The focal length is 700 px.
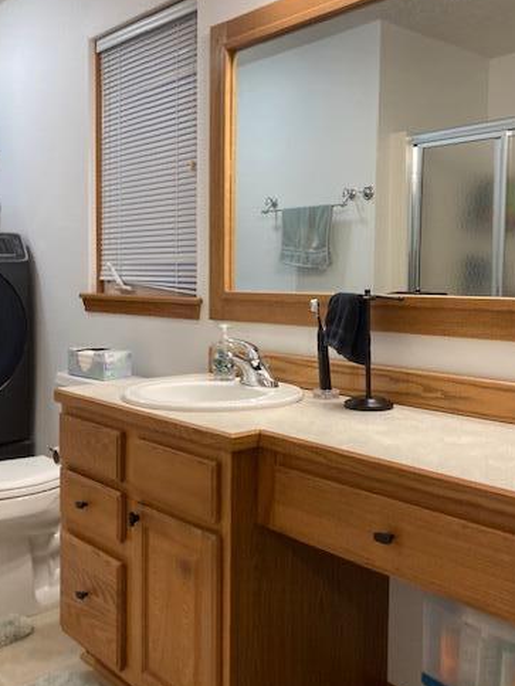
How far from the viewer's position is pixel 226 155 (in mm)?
2150

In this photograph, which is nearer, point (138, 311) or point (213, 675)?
point (213, 675)

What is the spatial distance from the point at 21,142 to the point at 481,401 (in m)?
2.53

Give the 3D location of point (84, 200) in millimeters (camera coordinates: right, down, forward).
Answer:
(-712, -587, 2858)

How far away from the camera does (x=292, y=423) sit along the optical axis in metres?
1.51

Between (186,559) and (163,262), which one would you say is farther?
(163,262)

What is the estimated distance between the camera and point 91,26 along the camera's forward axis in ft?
8.97

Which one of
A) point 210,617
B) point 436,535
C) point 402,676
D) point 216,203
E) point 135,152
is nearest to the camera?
point 436,535

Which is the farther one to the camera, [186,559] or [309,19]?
[309,19]

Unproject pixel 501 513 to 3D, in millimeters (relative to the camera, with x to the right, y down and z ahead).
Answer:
(368, 257, 1060)

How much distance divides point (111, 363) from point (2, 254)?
105 cm

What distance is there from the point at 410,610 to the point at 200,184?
1421 millimetres

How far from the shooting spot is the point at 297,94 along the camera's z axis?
199 cm

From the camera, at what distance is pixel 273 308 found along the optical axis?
2.06m

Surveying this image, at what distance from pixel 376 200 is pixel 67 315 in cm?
170

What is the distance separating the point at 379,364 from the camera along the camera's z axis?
5.86ft

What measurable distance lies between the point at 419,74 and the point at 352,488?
40.8 inches

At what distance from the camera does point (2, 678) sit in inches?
79.5

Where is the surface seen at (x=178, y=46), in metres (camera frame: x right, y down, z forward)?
(-0.28, -1.03, 2.40)

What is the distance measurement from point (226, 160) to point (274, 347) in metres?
0.60

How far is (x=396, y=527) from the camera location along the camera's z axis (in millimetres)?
1212

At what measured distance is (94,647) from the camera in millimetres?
1876

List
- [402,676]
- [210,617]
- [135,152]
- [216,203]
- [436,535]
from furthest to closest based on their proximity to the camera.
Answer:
[135,152] > [216,203] > [402,676] > [210,617] > [436,535]
